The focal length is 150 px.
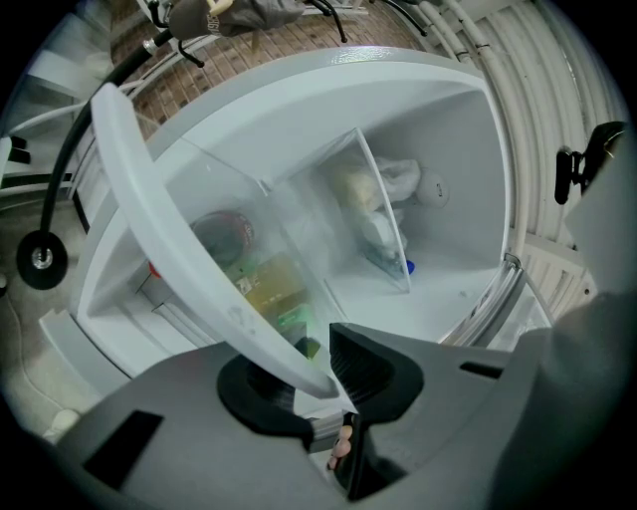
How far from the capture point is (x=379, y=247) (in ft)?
1.437

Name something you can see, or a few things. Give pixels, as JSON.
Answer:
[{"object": "shelf", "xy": [158, 213]}, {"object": "fridge", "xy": [299, 129]}]

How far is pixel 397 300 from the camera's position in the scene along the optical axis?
378 millimetres

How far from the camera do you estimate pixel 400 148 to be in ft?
1.184

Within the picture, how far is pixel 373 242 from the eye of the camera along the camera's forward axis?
1.480 ft

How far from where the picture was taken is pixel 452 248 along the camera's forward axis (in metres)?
0.389

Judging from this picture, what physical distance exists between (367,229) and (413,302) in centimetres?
24.4

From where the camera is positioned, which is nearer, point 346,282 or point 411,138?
point 411,138

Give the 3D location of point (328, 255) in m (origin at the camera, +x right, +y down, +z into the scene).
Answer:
(0.042, 0.011, 0.597)

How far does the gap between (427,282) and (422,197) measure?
25.4cm

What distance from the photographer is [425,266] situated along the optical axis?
0.411 meters

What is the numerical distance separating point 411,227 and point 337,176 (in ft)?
1.165

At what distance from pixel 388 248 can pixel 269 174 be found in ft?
1.172

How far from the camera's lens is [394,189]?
371mm

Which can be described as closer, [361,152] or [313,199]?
[361,152]

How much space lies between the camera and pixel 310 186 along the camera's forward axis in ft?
1.618

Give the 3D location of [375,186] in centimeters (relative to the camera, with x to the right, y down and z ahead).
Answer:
(15.1, -17.5, 36.5)

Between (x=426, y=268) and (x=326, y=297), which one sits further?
(x=326, y=297)
